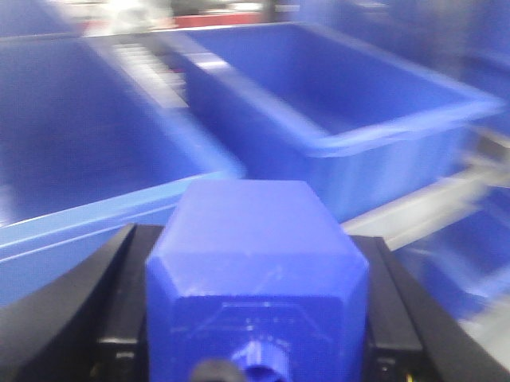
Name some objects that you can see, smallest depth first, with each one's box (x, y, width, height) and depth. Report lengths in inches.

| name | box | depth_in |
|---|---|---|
| blue plastic bin | [0, 39, 242, 266] | 26.5 |
| blue plastic bin | [161, 24, 339, 196] | 36.3 |

